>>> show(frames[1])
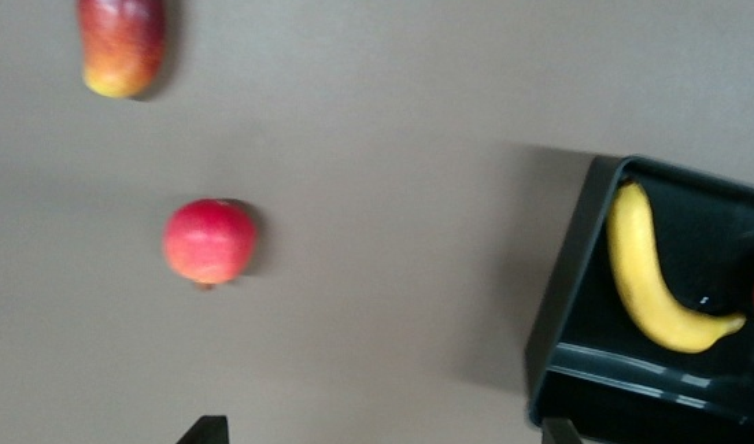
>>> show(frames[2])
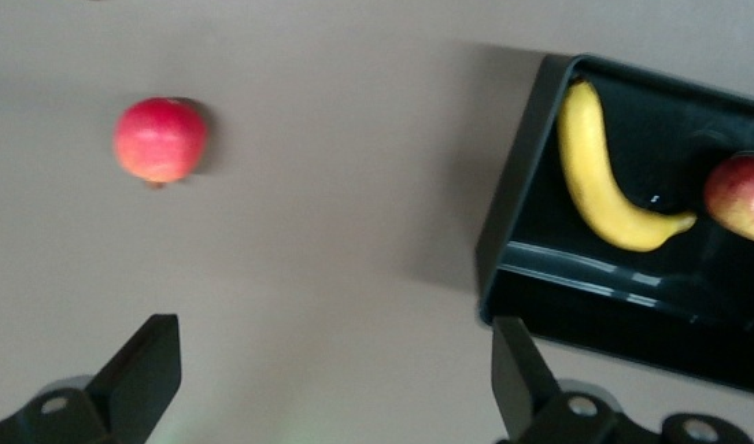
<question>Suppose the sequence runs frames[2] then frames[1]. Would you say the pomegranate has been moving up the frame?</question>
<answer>no</answer>
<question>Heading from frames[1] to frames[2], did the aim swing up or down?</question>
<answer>down</answer>
